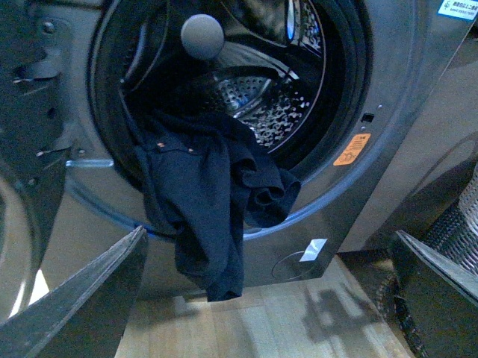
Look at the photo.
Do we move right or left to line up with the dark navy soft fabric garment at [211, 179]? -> Looks like left.
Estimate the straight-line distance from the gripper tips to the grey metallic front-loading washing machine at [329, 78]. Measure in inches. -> The gap is 15.9 in.
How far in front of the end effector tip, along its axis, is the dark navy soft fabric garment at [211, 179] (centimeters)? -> I'd say 25.5 cm.
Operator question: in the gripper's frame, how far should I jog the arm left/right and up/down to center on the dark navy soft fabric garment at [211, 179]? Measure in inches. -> Go 1.7 in left and 4.7 in down.
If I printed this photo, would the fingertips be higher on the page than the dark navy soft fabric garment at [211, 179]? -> No.
